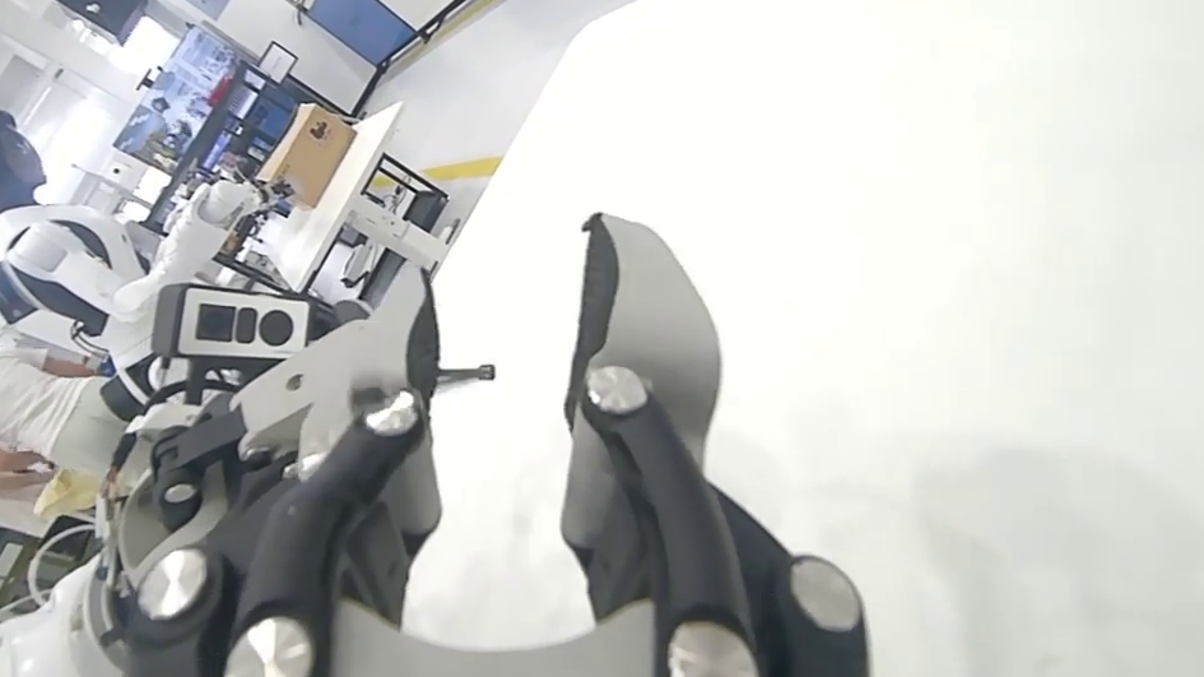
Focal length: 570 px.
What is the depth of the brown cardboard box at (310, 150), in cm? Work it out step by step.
Actual size ≈ 30.1 cm
Edge pixels: (290, 184), (332, 113)
Size in the image = √((332 - 290)² + (184 - 113)²) = 82 px
Depth = focal length × actual size / size in the image = 570 × 30.1 / 82 = 209.2 cm
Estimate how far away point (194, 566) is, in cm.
7.0
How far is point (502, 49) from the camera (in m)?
3.297
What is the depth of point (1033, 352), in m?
0.205
